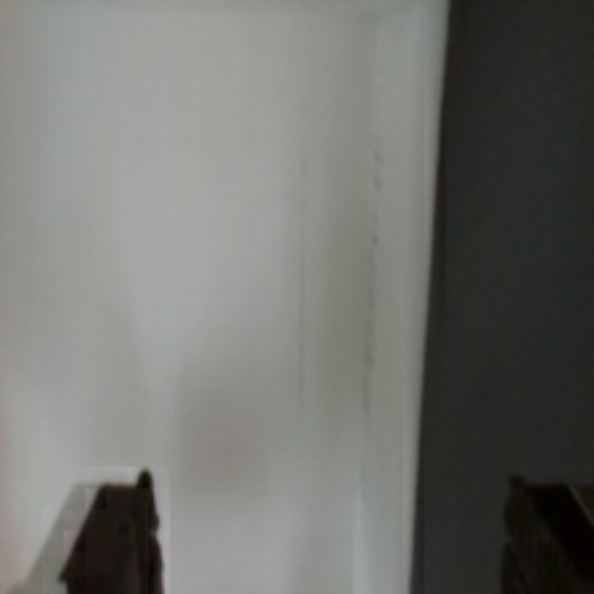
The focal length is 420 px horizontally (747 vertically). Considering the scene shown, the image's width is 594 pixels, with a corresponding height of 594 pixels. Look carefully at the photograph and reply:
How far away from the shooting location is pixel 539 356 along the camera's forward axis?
20.4cm

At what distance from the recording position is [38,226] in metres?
0.176

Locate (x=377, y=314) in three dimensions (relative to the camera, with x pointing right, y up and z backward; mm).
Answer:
(35, -6, -194)

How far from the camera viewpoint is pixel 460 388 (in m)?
0.204

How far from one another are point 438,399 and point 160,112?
147 millimetres

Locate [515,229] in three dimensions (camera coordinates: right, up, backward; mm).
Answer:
(98, 16, -193)

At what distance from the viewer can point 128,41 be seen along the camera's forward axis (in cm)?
16.6

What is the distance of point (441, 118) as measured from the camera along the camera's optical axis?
0.596ft

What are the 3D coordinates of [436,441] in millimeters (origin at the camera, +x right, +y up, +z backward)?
(67, -42, -208)

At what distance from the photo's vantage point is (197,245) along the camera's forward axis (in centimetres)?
18.1

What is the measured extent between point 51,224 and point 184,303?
0.057 m

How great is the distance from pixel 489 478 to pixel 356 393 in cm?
7.5

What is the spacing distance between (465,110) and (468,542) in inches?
4.89

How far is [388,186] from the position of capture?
0.184m

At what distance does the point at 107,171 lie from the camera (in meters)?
0.173

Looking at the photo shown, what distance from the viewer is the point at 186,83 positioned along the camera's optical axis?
0.557 feet

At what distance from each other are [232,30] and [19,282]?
109 mm

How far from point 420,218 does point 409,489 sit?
0.078 m
